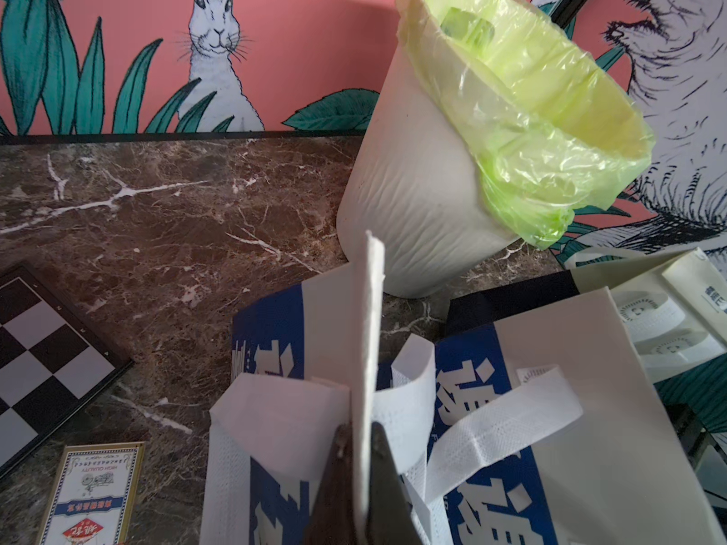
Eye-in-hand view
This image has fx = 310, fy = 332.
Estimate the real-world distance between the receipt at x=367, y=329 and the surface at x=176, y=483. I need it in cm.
32.5 cm
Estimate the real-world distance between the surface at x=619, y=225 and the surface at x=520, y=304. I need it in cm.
45.6 cm
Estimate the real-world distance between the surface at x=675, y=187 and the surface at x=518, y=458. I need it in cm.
63.3 cm
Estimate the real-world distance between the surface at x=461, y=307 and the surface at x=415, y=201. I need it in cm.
20.2 cm
